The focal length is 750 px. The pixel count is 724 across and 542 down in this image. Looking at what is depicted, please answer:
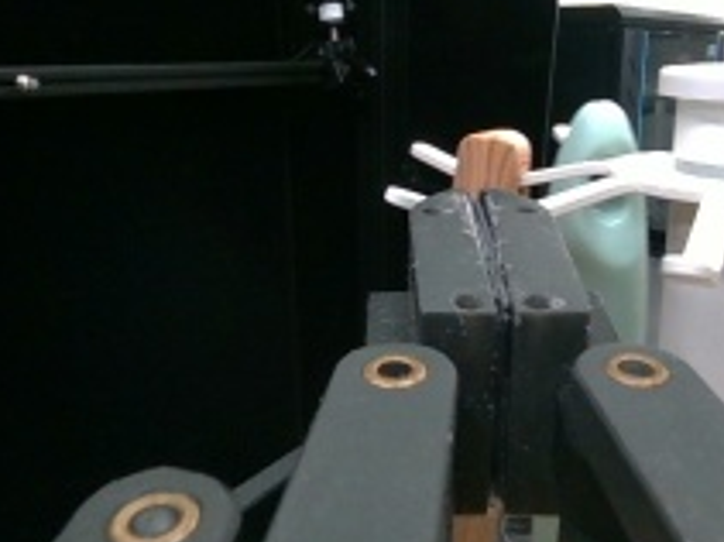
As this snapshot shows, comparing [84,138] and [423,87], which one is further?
[423,87]

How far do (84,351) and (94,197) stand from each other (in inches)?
9.22

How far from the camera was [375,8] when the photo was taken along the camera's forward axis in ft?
4.297

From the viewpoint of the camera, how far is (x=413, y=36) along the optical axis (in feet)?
4.546

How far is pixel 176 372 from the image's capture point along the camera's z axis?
1.285 m

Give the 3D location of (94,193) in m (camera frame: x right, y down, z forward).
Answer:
(-0.385, -0.114, 1.116)

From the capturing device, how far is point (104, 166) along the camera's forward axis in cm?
111.5

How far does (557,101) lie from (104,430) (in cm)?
97.1

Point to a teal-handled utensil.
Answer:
[605,224]

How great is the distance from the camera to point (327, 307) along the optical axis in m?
1.481

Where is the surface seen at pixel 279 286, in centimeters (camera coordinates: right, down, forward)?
(-14.7, 2.7, 139.1)

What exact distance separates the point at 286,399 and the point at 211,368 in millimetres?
197

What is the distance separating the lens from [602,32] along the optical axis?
1307mm

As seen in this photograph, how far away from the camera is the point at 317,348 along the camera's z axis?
1491 mm

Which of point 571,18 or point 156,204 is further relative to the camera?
point 571,18

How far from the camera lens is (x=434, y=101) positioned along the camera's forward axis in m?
1.388

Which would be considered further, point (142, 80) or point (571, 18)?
point (571, 18)

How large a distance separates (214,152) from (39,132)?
276 millimetres
